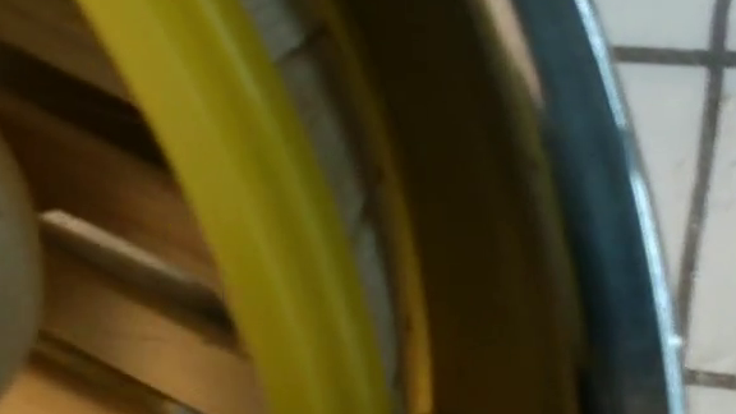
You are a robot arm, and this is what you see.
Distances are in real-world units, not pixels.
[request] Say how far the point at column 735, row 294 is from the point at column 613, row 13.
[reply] 44 mm
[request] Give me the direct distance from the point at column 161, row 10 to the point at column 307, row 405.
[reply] 29 mm
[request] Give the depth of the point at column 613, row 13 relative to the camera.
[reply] 161 mm
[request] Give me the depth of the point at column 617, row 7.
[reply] 161 mm
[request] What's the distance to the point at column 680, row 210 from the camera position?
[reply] 167 mm
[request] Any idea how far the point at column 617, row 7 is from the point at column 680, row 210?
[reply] 30 mm
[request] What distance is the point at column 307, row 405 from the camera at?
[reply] 81 mm
